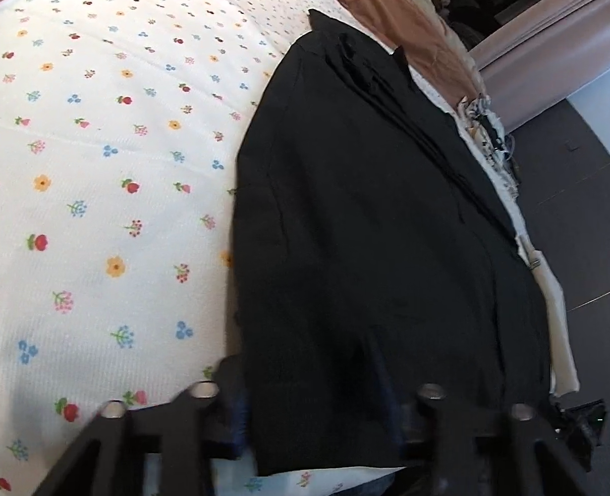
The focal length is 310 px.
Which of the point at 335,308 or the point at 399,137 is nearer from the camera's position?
the point at 335,308

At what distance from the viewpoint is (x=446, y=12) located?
1.58 m

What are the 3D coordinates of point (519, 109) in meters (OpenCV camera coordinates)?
(1.369, -0.899, 1.484)

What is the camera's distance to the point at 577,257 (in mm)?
1176

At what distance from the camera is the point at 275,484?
9.5 centimetres

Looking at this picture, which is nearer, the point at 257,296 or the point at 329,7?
the point at 257,296

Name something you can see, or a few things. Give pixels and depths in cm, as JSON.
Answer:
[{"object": "flowered white bedspread", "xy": [64, 164], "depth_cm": 9.1}, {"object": "long black garment", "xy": [367, 225], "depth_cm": 18.1}]

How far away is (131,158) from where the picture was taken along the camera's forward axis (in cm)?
11.4

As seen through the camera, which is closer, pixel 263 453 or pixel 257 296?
pixel 263 453

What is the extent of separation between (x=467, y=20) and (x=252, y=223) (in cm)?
227.6

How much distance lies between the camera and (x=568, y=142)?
132.0 cm

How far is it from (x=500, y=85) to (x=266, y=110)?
1898 mm

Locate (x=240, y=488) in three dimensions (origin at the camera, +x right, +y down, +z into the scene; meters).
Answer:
(-0.024, 0.088, 0.086)

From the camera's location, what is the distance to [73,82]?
10.4 centimetres

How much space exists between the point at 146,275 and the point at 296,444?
0.08 meters

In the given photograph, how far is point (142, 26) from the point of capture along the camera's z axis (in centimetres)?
15.1

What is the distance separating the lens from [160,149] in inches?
4.99

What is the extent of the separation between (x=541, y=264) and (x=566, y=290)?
0.99 m
